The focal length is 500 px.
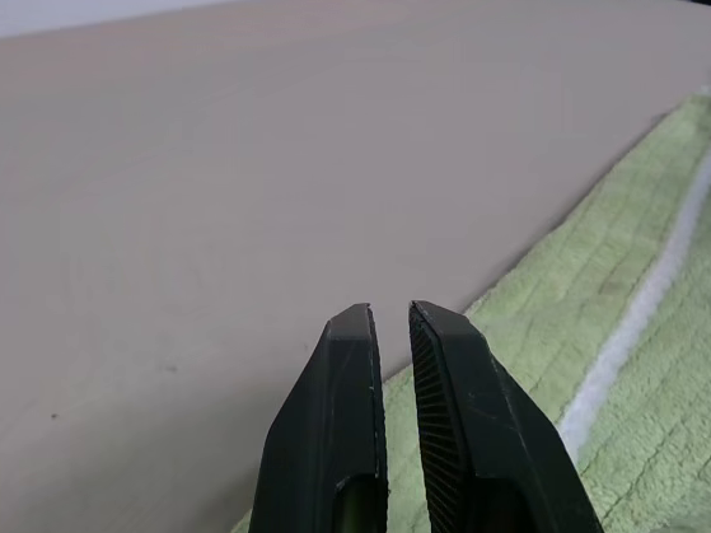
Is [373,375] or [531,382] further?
[531,382]

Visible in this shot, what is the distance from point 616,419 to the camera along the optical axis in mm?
164

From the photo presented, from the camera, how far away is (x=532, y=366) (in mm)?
172

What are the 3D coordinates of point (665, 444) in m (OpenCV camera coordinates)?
(0.100, 0.057, 0.160)

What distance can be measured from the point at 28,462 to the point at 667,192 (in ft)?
1.028

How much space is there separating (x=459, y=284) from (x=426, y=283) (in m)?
0.014

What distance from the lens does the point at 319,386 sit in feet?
0.229

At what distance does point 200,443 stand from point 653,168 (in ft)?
0.932

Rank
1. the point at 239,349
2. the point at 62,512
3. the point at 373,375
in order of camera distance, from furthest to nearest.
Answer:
the point at 239,349 > the point at 62,512 > the point at 373,375

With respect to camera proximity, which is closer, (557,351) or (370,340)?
(370,340)

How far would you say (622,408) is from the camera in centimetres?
16.7

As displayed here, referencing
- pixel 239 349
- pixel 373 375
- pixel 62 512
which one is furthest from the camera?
pixel 239 349

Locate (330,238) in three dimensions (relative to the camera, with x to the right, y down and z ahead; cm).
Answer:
(-1.2, -1.3, 24.2)

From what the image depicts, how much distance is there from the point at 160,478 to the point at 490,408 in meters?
0.121

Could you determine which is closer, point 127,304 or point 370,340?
point 370,340

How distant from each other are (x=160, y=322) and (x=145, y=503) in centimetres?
7.6

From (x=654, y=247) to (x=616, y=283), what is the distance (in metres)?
0.041

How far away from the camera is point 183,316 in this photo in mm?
202

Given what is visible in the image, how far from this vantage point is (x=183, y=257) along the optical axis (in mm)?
232

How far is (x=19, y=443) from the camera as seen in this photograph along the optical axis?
0.156 m

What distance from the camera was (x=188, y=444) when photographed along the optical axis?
0.157 metres

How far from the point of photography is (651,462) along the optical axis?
6.11 inches

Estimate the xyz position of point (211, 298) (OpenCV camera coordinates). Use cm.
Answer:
(-6.1, 1.3, 21.1)
